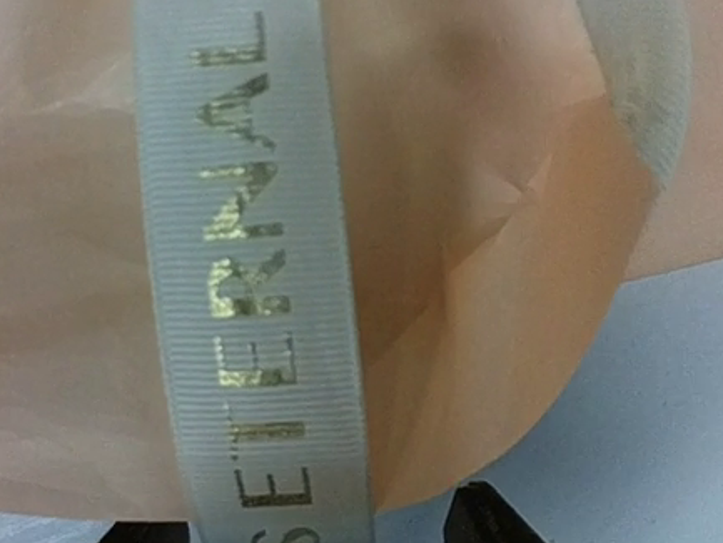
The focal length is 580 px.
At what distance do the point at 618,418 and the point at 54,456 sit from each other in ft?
0.445

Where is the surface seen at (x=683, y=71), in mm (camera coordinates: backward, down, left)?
(-155, -60, -103)

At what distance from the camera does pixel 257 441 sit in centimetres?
6.2

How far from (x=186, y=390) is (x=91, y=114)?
71 millimetres

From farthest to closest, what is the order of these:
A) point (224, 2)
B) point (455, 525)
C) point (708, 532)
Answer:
point (708, 532), point (455, 525), point (224, 2)

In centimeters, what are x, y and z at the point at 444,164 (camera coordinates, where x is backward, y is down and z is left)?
(-12.5, -2.3, -1.9)

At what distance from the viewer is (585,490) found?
13.8 centimetres

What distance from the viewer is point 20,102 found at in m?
0.100

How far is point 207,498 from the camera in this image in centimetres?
6.3

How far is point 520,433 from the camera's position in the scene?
13.2cm

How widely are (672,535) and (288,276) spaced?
156mm

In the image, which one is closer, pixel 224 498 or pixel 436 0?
pixel 224 498

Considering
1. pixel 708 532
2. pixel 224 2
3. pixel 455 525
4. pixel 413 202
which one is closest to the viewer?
pixel 224 2

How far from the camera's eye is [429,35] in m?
0.125

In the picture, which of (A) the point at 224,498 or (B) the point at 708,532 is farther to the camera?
(B) the point at 708,532

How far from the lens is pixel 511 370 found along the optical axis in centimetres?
12.9

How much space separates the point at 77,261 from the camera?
10.2cm

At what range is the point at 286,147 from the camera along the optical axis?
0.199 feet

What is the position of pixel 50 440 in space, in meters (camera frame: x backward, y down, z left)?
(-0.099, 0.034, 0.060)

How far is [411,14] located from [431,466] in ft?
0.336

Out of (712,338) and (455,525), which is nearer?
(455,525)

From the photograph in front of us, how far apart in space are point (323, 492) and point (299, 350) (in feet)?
0.059
